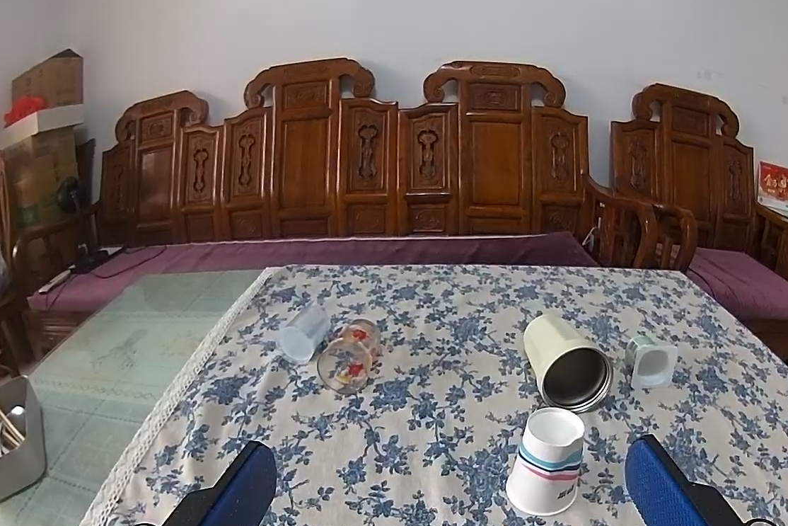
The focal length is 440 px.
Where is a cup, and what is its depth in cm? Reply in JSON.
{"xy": [305, 332], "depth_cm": 58.7}
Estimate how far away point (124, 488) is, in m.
0.35
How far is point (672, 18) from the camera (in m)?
1.31
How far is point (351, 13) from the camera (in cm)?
132.9
